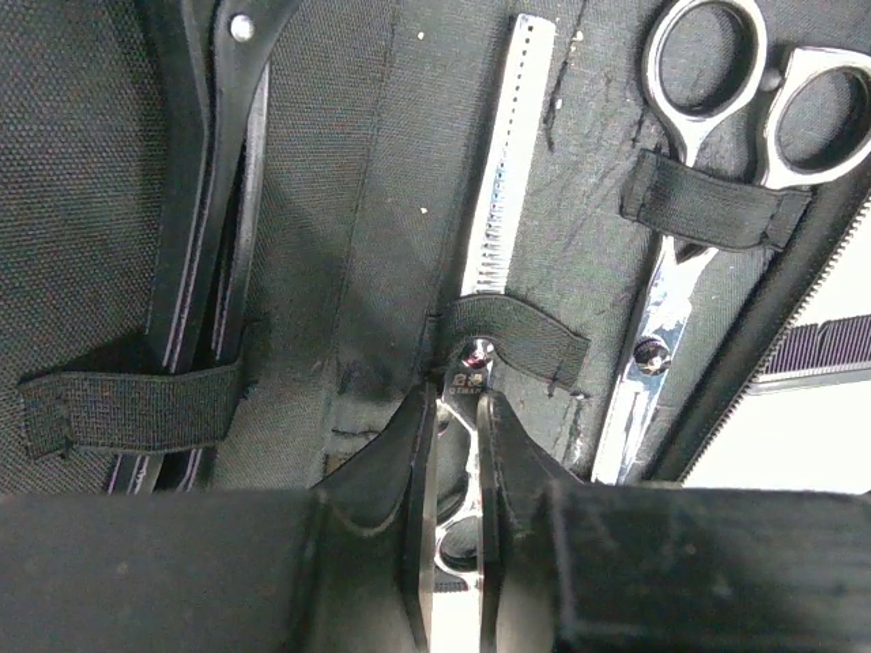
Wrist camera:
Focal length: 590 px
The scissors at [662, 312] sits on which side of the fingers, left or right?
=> right
